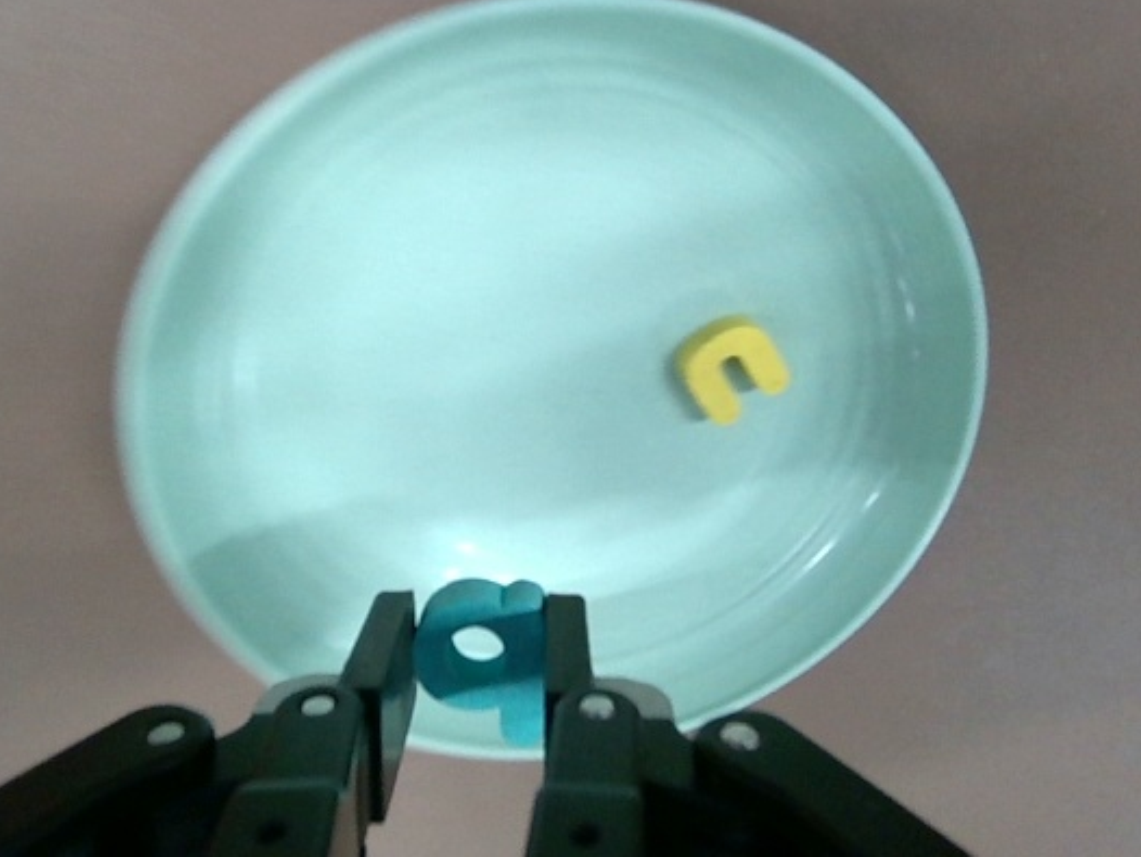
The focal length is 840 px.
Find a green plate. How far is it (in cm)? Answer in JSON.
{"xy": [276, 361], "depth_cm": 20.0}
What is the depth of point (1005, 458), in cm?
24.2
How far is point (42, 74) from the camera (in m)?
0.17
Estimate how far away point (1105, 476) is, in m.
0.25
